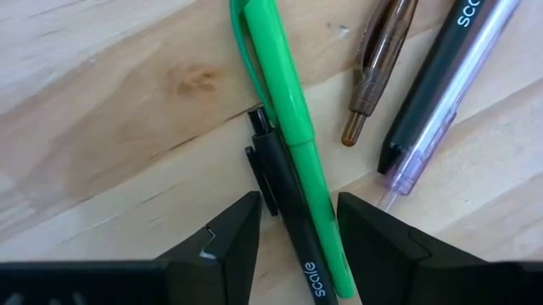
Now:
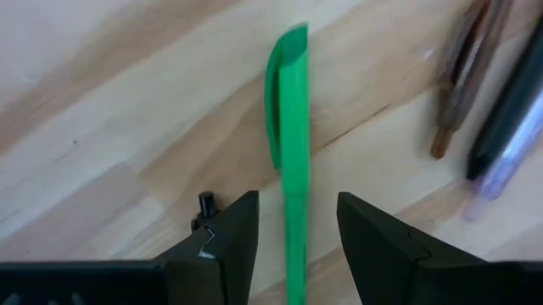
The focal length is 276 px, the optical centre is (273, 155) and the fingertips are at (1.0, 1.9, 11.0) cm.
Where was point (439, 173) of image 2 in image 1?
[351, 164]
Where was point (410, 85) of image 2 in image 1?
[325, 64]
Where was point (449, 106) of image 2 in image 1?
[362, 88]
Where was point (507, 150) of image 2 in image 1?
[417, 144]
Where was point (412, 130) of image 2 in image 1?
[325, 113]
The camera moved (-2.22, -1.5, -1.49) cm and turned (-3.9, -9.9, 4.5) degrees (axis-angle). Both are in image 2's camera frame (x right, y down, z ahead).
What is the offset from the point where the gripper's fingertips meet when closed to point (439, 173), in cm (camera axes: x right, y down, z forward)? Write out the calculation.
Match in image 1: (351, 164)
Lens distortion: small
With the camera's turn undone = (351, 164) rotated by (3.9, 9.9, -4.5) degrees = (406, 137)
Parallax in y = 137 - 173 = -36 px
Pixels from centre = 137 - 155 = -18 px
Depth = (focal length * move down - pixels from centre * move ahead) / parallax = (276 * (-1.5) - (-18) * (-1.49)) / (-36) = (-414 - 26.82) / (-36) = -440.82 / (-36) = 12.2 cm
Right of the camera = (x - centre x) * depth / focal length = (439 - 273) * 12.2 / 276 = 7.3 cm
Down from the camera = (y - centre y) * depth / focal length = (173 - 155) * 12.2 / 276 = 0.8 cm
Offset = (right, down, depth) - fingertips = (7.3, 0.8, 12.2) - (1.0, 1.9, 11.0) = (6.3, -1.1, 1.2) cm
Would closing now pinch that exact spot? no
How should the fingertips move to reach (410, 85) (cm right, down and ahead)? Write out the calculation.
Match in image 1: (325, 64)
Lens distortion: small
With the camera's turn undone = (325, 64) rotated by (3.9, 9.9, -4.5) degrees = (370, 32)
Parallax in y = 32 - 85 = -53 px
Pixels from centre = 32 - 155 = -123 px
Depth = (focal length * move down - pixels from centre * move ahead) / parallax = (276 * (-1.5) - (-123) * (-1.49)) / (-53) = (-414 - 183.27) / (-53) = -597.27 / (-53) = 11.3 cm
Right of the camera = (x - centre x) * depth / focal length = (410 - 273) * 11.3 / 276 = 5.6 cm
Down from the camera = (y - centre y) * depth / focal length = (85 - 155) * 11.3 / 276 = -2.9 cm
Offset = (right, down, depth) - fingertips = (5.6, -2.9, 11.3) - (1.0, 1.9, 11.0) = (4.6, -4.8, 0.3) cm
Would closing now pinch that exact spot? no
